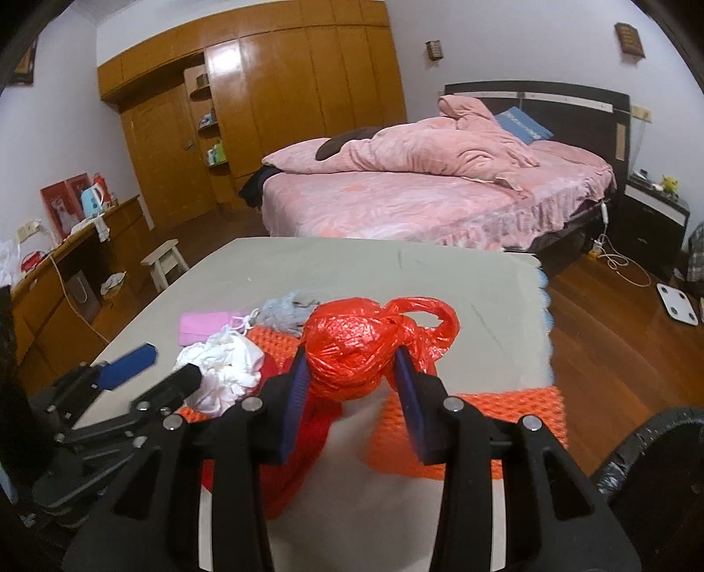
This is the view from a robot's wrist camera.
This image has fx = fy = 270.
distance camera the spot at <195, 302>
Options: 0.4 m | 0.2 m | 0.6 m | 1.1 m
Answer: 0.4 m
Say the depth of the red bag at <348, 352>. Use m. No need to be exact.
Answer: 0.1 m.
Is the camera closer to the spot at <462, 73> than to the spot at <365, 108>?
Options: No | Yes
Answer: Yes
From the camera, how far is the spot at <449, 171>?
Options: 0.8 m | 1.5 m
Answer: 0.8 m
From where this photo was taken, how far away is the spot at <357, 100>?
Options: 5.4 m | 1.3 m | 2.7 m
Answer: 2.7 m
dist the spot at <195, 302> to the spot at <265, 427>?
Options: 0.4 m | 0.5 m
Answer: 0.4 m
